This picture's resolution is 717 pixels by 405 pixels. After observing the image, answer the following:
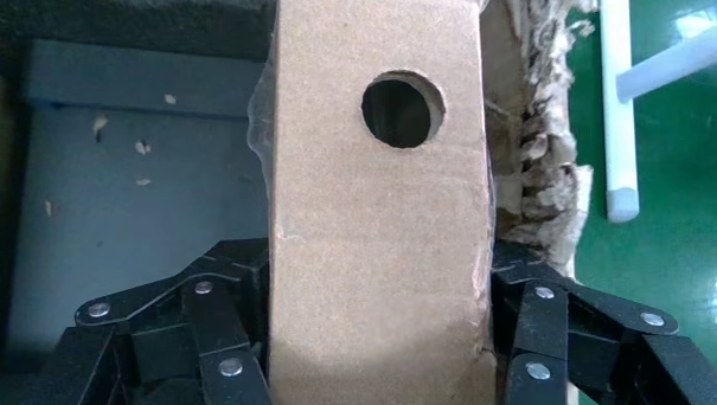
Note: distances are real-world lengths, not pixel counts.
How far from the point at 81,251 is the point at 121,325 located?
0.969 ft

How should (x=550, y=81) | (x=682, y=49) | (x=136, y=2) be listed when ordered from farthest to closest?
(x=682, y=49)
(x=136, y=2)
(x=550, y=81)

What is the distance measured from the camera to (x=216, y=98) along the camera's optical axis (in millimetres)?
370

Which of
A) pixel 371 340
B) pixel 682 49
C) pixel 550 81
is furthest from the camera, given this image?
pixel 682 49

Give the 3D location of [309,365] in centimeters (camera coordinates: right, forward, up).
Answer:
(-1.1, 11.5, -3.6)

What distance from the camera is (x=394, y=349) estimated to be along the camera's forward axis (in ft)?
0.39

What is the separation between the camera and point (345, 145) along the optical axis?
0.394 ft

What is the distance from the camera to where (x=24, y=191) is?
1.163 feet

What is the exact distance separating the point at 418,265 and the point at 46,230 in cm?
33.0

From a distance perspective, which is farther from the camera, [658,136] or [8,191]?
[658,136]

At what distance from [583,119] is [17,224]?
1050 millimetres

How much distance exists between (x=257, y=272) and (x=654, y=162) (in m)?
1.18

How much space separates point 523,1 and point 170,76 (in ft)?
0.87

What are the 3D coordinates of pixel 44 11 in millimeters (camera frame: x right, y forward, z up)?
(-189, 303, 115)

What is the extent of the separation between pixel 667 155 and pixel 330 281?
3.929ft

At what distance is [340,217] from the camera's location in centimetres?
11.8

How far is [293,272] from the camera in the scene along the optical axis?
11.6 cm

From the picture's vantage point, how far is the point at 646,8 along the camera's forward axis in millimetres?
1121

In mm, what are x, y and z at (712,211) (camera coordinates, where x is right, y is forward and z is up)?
(758, 1124, -19)

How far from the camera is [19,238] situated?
35.0cm

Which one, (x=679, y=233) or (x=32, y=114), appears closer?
(x=32, y=114)

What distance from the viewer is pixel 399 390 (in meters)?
0.12

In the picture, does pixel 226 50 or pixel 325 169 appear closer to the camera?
pixel 325 169
